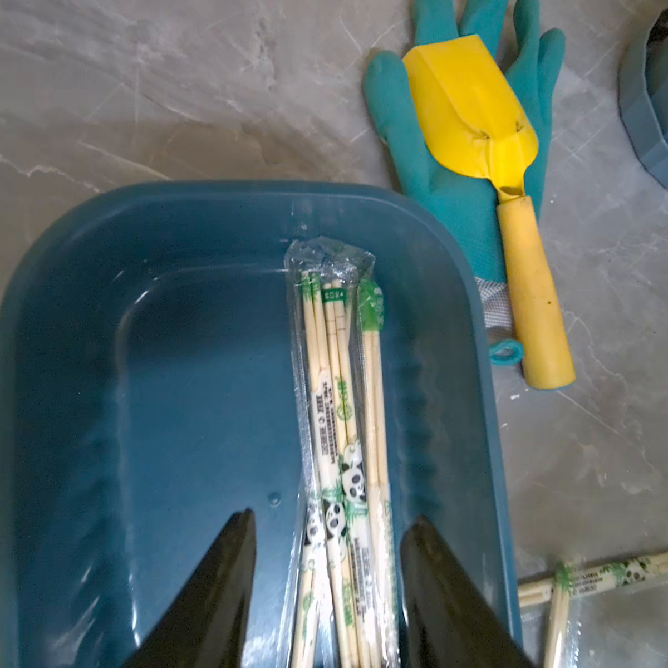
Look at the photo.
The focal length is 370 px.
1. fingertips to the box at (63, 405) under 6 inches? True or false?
True.
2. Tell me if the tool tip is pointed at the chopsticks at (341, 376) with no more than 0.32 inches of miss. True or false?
False.
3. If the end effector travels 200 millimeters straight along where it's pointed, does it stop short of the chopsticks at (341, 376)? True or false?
False.
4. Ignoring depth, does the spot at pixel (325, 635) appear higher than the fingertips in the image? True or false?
False.
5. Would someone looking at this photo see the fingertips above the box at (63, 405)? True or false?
False.
